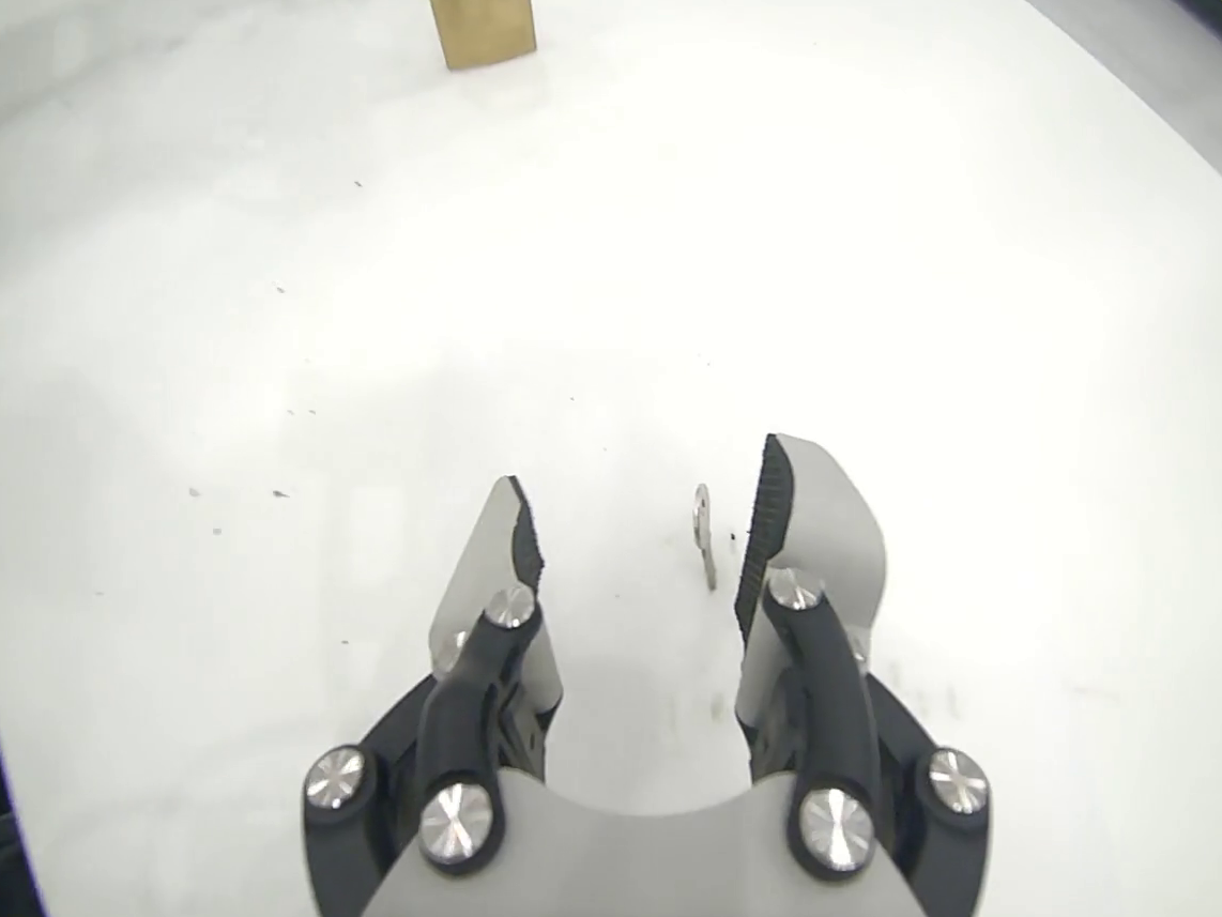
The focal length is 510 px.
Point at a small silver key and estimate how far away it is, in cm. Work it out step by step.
Location: (702, 533)
Edges: (699, 485), (707, 586)
Size in the image = sqrt((707 - 699)^2 + (586 - 485)^2) = 101 px
Actual size: about 3.1 cm
Depth = focal length * actual size / size in the image = 510 * 3.1 / 101 = 15.7 cm
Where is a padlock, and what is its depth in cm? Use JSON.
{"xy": [483, 16], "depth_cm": 21.8}
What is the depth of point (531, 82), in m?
0.233
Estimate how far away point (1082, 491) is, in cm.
16.6
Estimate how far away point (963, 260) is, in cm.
20.0
